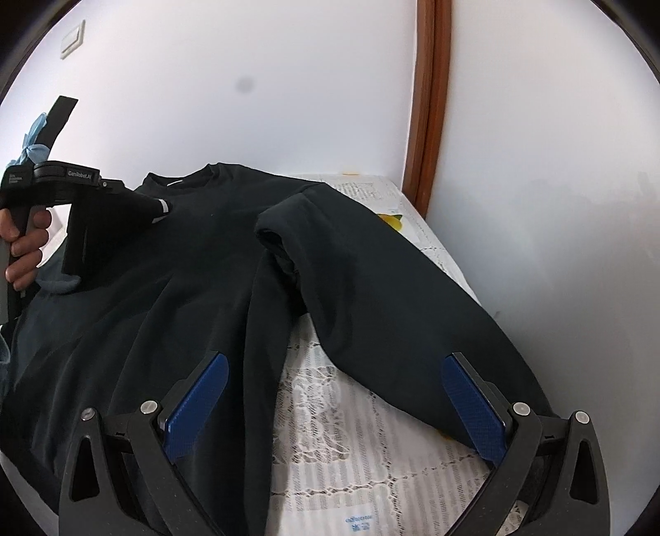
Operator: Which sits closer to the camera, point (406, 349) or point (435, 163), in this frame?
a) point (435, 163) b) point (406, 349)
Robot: b
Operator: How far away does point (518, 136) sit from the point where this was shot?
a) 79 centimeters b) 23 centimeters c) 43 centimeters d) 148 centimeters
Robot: b
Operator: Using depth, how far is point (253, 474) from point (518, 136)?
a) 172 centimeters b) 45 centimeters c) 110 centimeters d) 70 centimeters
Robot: b
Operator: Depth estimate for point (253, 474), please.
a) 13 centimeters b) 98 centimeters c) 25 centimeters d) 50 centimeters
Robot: a
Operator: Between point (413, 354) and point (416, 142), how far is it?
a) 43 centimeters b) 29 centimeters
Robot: a
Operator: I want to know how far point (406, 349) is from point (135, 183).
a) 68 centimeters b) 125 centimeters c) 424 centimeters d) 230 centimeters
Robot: a
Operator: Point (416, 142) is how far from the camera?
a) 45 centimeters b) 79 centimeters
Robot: a
